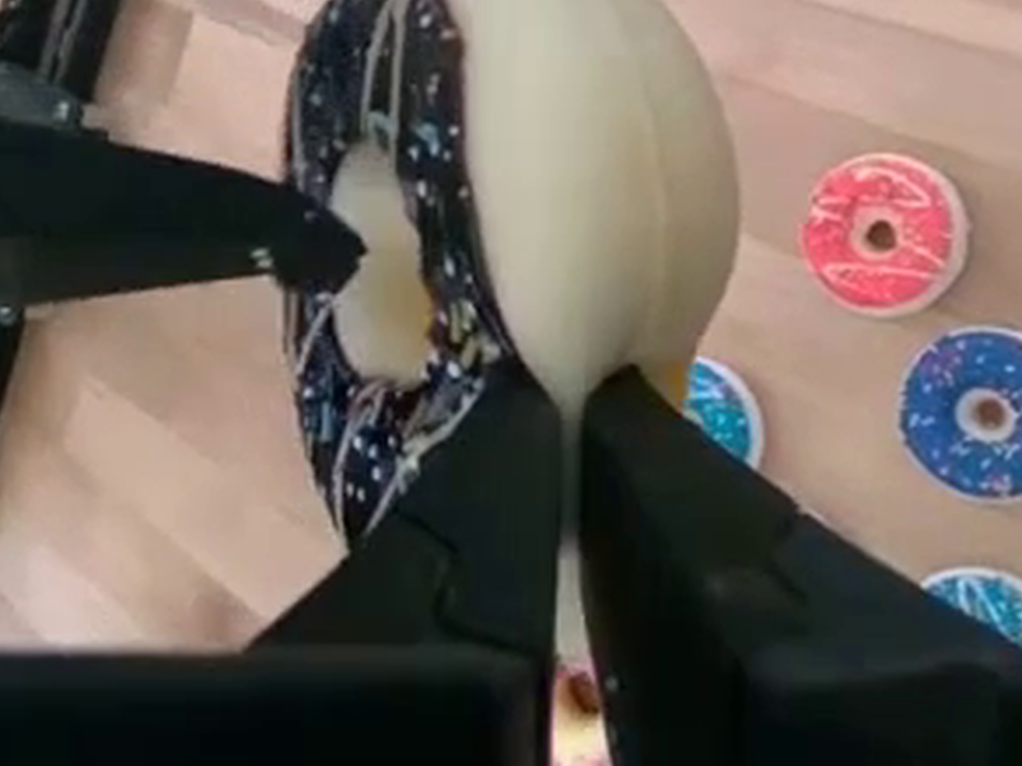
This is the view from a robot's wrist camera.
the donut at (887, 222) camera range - 13.8 inches.
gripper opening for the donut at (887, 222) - 1.9 inches.
